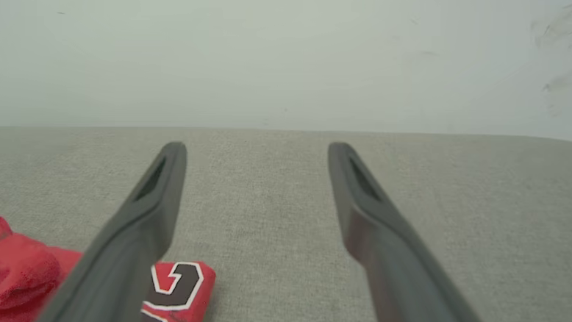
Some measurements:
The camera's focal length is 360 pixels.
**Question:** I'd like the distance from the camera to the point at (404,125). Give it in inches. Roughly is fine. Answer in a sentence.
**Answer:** The point at (404,125) has a depth from the camera of 25 in.

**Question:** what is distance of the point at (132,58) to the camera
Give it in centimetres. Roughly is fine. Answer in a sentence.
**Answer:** In this image, the depth of the point at (132,58) is roughly 64 cm.

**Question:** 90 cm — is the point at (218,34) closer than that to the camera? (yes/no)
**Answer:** Yes

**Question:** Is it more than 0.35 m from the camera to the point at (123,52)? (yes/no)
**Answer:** Yes

